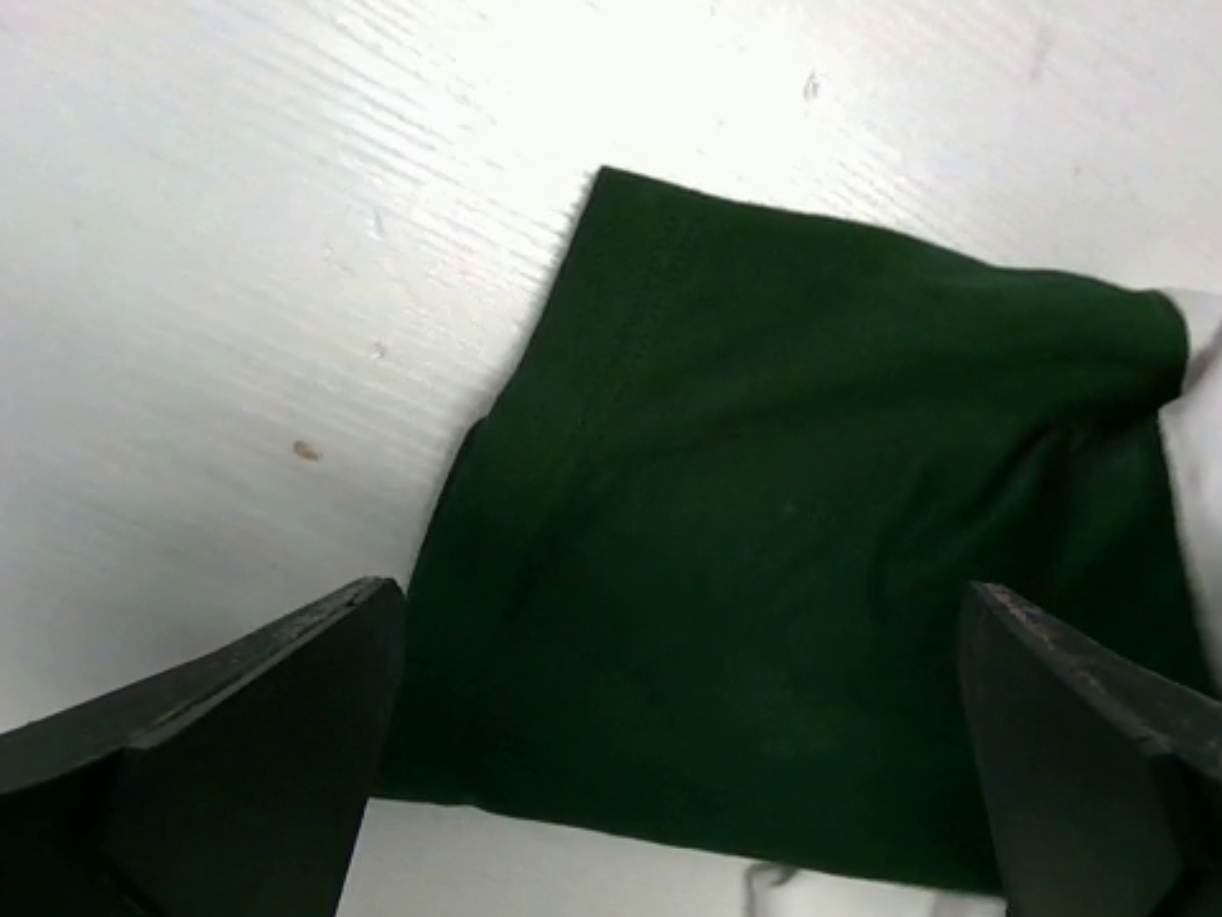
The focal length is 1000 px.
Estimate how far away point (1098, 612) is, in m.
0.260
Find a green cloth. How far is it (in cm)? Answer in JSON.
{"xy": [772, 429], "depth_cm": 25.7}
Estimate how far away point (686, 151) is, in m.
0.244
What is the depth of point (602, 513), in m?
0.249
